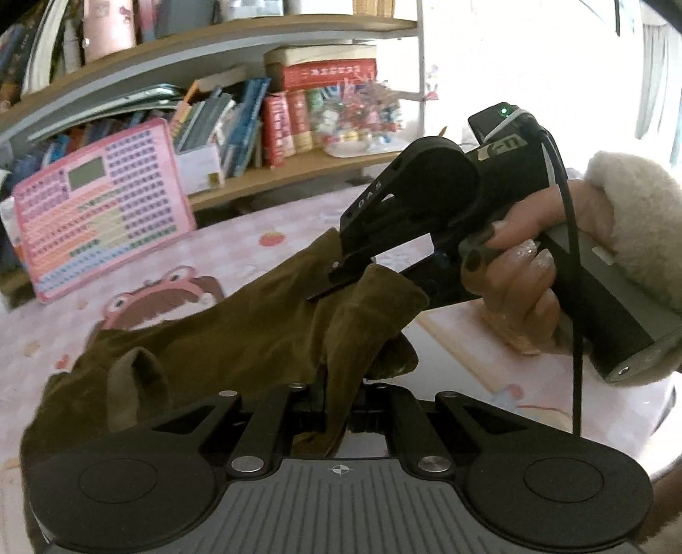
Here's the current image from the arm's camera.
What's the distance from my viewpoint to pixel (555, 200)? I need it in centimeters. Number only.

13.5

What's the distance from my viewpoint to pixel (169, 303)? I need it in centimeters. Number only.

34.3

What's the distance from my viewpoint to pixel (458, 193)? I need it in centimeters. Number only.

15.5

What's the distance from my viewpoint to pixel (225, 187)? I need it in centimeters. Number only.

51.2

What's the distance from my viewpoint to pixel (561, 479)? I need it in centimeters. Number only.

4.6

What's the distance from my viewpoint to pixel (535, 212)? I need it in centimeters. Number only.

14.0

